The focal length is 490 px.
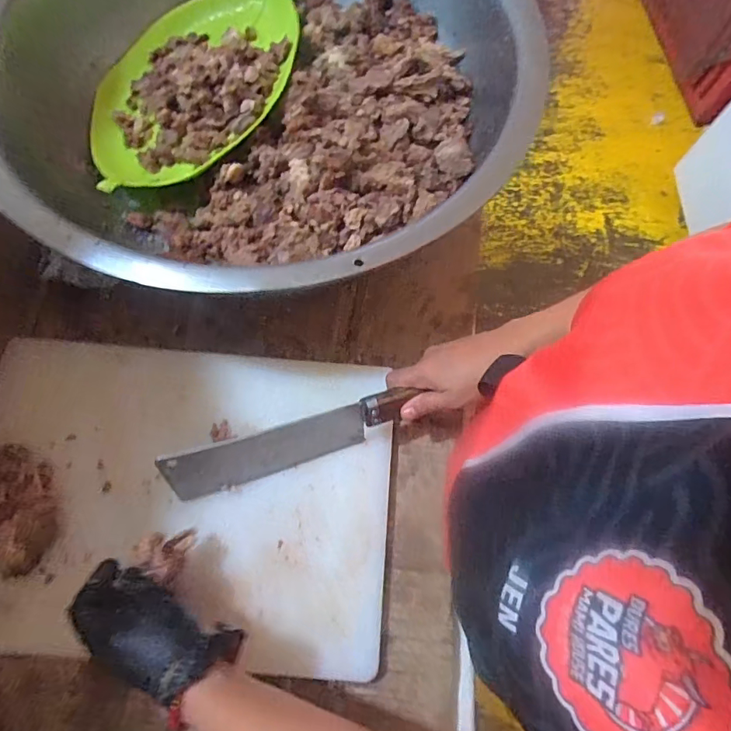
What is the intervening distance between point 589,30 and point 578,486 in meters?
2.38

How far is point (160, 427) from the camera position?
540 millimetres

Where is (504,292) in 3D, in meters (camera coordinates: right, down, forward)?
(0.438, -0.229, 1.522)

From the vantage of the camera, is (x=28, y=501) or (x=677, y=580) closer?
(x=677, y=580)

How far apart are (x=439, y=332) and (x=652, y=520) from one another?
429 millimetres

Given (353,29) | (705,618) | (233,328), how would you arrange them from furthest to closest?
(353,29) → (233,328) → (705,618)

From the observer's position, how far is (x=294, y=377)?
55.8 cm

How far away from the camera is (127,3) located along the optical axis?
3.010ft

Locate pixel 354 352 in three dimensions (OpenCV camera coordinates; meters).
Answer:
(-0.013, -0.016, 0.586)

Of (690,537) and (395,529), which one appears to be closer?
(690,537)

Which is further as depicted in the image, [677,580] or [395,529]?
[395,529]

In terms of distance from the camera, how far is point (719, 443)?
17.0 centimetres

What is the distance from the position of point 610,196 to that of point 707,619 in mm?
1804

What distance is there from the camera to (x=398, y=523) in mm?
518

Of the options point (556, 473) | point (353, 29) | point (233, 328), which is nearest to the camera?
point (556, 473)

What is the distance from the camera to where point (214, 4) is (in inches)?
29.27

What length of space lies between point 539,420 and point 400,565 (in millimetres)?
296

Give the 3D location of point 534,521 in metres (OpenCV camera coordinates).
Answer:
(0.080, 0.074, 0.229)

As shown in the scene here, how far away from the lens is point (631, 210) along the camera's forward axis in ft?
5.38

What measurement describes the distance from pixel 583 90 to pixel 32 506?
2145mm

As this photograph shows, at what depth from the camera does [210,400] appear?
21.73 inches

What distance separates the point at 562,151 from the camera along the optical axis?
1733mm

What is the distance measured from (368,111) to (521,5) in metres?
0.20
